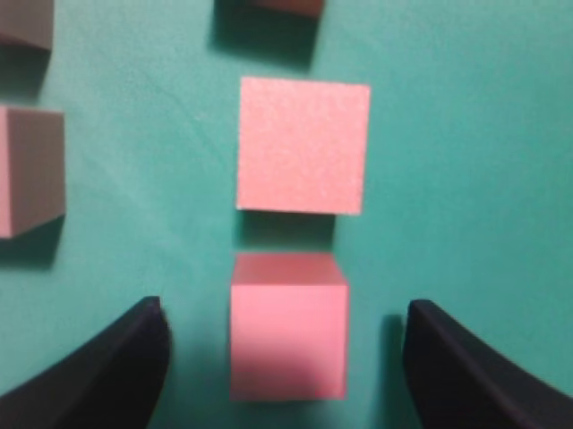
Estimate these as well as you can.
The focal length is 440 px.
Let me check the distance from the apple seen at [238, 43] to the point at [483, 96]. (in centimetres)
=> I'd need a view that shows the apple, and this one doesn't.
Find a pink cube. Give the pixel, then the depth in centimetres.
=> [286, 338], 10.8 cm
